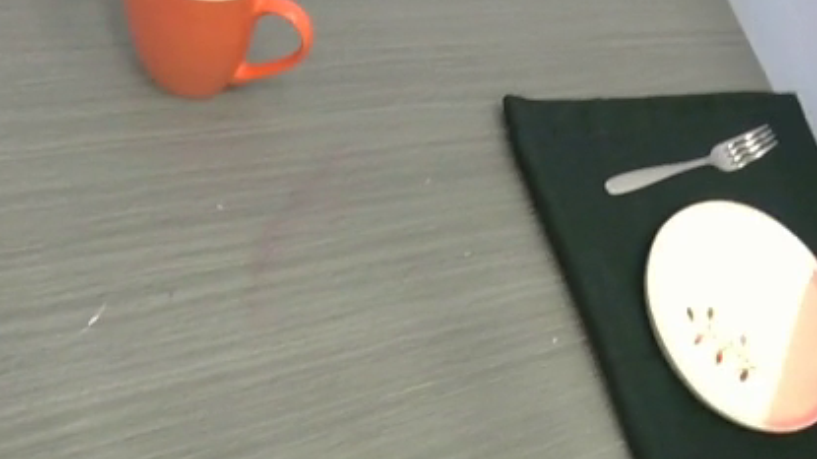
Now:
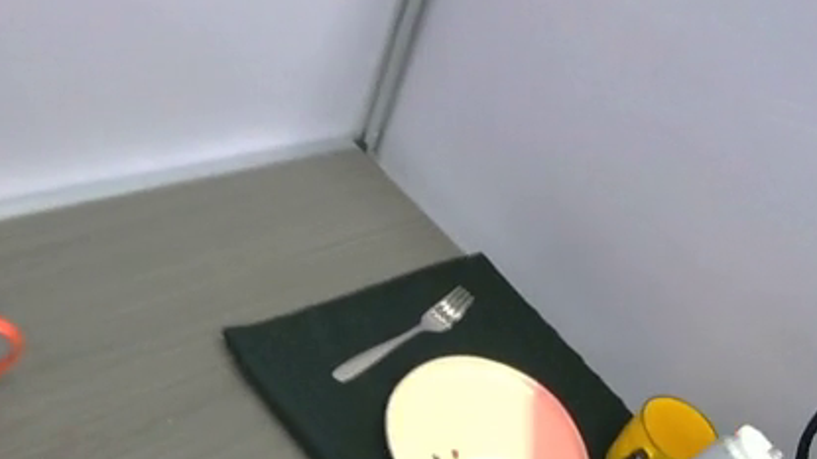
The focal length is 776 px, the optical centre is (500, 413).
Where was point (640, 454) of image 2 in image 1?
out of view
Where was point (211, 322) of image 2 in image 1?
[494, 84]
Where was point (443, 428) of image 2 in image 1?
[707, 281]
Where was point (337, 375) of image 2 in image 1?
[610, 186]
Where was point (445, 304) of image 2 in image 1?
[743, 142]
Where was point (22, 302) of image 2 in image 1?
[309, 3]
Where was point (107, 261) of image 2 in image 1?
out of view
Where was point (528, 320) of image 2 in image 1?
out of view
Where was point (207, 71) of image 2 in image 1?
out of view
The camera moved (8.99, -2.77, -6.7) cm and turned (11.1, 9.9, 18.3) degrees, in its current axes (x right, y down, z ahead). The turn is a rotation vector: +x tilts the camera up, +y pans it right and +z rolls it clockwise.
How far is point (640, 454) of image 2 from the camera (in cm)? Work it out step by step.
Match in image 1: out of view, so can't triangulate
Estimated depth ~ 73.7 cm
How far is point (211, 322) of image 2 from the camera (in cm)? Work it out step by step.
Match in image 1: (494, 84)
Lens distortion: small
Corrected for the turn = (494, 84) rotated by (-11.1, -9.9, -18.3) degrees = (287, 280)
Shift in x = 287 - 211 = 76 px
Pixels from centre = 287 - 500 = -213 px
Depth = (focal length * move right - pixels from centre * move ahead) / shift = (776 * 8.99 - (-213) * (-6.7)) / 76 = (6976.24 - 1427.1) / 76 = 5549.14 / 76 = 73.0 cm
